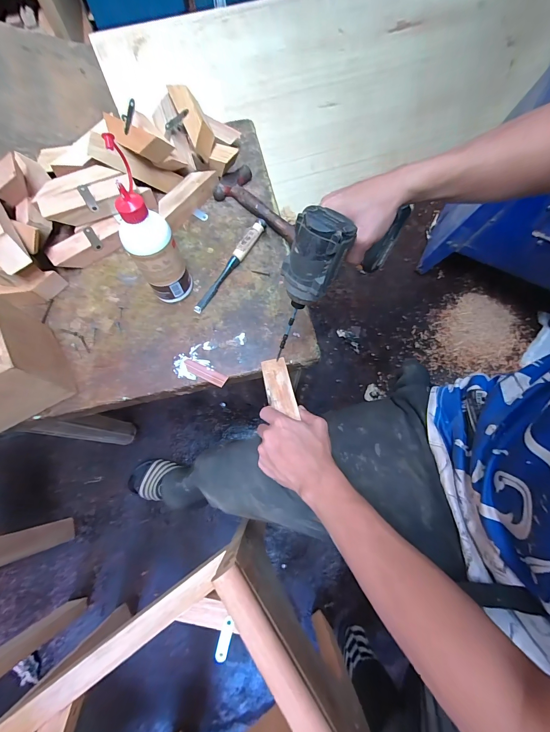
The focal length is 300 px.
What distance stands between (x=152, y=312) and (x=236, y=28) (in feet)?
3.381

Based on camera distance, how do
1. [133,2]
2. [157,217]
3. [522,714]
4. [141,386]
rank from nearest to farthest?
[522,714] < [157,217] < [141,386] < [133,2]

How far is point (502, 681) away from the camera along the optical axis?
204 mm

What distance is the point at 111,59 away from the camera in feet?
2.972

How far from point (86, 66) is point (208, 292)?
1.005 metres

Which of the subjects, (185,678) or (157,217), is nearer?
(157,217)

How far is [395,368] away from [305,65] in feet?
3.595

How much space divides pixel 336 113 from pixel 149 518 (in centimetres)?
154.3

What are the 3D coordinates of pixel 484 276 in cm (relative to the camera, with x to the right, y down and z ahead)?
(83.2, -35.7, 119.4)

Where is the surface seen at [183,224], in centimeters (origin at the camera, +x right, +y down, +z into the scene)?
(-18.6, -28.7, 61.1)

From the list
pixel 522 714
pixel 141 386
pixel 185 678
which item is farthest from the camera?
pixel 185 678

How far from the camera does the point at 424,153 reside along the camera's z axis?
132.2 centimetres

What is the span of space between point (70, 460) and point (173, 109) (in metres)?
1.003

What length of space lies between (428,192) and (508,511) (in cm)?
34.8

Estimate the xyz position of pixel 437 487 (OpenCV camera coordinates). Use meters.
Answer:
(0.211, 0.158, 0.392)

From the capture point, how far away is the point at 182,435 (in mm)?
993

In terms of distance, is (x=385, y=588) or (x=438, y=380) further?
(x=438, y=380)

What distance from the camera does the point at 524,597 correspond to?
31.6 cm

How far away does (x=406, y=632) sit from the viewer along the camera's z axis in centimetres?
24.4

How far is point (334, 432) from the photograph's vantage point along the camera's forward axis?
1.470ft

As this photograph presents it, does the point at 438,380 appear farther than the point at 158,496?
Yes

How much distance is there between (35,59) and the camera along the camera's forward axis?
89.4 cm

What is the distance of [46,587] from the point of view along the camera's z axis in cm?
87.7
